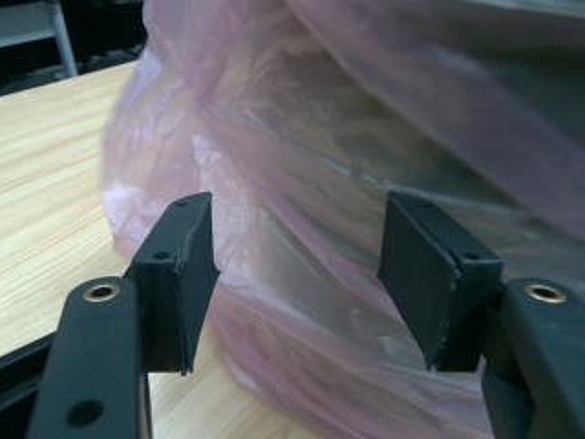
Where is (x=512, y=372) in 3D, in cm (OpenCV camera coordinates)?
(3.7, 2.6, 6.9)

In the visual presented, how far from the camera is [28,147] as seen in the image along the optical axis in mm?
360

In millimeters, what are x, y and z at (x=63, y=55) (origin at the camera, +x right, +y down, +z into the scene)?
(-1101, -786, 1826)

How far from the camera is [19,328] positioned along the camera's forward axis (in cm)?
21.8

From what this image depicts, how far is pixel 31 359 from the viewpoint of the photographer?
6.3 cm

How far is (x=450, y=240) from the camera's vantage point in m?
0.083

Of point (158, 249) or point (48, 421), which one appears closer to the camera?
point (48, 421)

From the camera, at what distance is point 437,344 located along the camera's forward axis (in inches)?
3.19

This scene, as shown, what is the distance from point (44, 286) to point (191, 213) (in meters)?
0.201

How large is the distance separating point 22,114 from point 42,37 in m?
1.732

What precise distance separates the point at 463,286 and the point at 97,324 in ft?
0.211

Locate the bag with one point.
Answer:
[393, 138]

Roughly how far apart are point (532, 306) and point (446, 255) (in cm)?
1.7

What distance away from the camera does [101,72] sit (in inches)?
20.07

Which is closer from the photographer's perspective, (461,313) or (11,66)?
(461,313)

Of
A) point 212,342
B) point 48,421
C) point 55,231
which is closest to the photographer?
point 48,421

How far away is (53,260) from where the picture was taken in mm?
258

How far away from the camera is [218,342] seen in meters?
0.224
